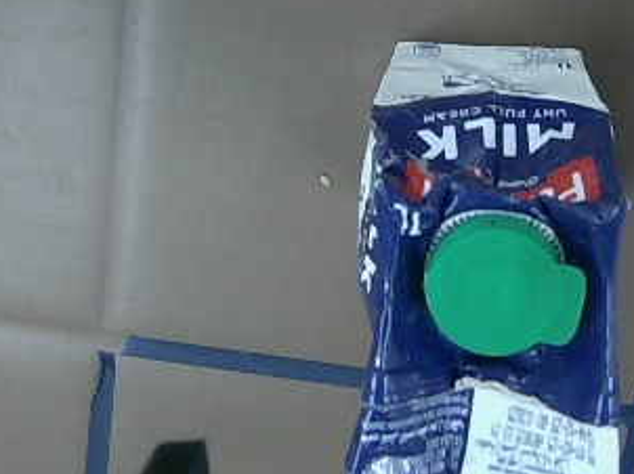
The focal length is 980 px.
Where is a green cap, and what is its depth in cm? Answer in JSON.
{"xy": [500, 288], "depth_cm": 21.4}
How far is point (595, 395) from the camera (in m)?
0.22
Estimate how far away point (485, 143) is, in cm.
26.2
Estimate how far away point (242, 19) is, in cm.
39.1
